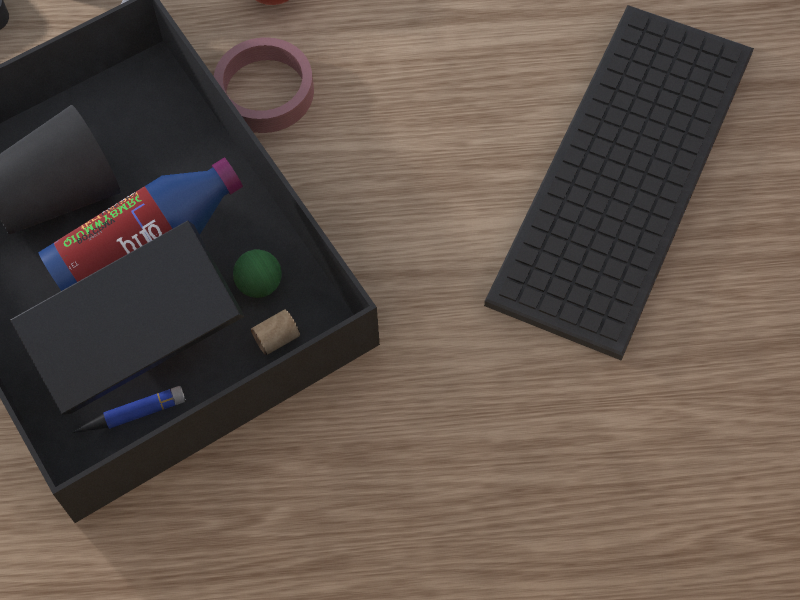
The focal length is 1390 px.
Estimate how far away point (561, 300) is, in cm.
122.6
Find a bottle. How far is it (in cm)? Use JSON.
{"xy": [139, 221], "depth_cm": 116.5}
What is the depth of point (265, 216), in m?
1.283
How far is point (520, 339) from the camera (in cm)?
122.5
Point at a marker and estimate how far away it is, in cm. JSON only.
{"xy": [136, 410], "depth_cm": 118.4}
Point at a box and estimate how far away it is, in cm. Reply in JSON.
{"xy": [127, 318], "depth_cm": 112.6}
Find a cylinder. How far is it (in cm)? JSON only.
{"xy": [275, 332], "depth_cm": 120.1}
